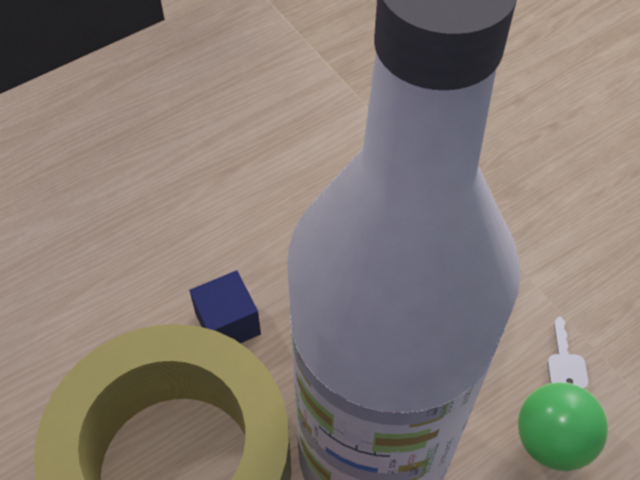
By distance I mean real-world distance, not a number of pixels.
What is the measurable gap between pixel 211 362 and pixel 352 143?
0.194 metres

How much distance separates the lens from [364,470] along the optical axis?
1.139ft

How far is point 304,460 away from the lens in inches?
15.80

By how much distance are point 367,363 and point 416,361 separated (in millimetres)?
15

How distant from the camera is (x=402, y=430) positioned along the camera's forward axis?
1.001 feet

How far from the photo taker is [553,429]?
40.3 centimetres

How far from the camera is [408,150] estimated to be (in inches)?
8.25

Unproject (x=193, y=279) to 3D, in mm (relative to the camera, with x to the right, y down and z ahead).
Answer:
(-72, 23, 491)

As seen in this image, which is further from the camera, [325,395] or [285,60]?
[285,60]

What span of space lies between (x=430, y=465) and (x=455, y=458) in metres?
0.087

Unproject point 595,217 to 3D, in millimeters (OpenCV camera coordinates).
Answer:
(472, -39, 1471)

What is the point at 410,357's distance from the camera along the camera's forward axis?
25.8 centimetres

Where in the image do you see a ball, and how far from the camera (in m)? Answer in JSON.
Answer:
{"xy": [562, 426], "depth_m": 0.402}

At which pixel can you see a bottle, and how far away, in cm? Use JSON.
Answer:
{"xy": [405, 257], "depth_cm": 23.7}

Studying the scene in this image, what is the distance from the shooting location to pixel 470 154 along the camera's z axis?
0.215 m

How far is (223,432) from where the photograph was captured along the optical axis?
0.442 m

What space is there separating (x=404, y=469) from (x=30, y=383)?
220mm

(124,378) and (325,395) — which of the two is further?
(124,378)

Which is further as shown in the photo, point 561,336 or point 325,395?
point 561,336
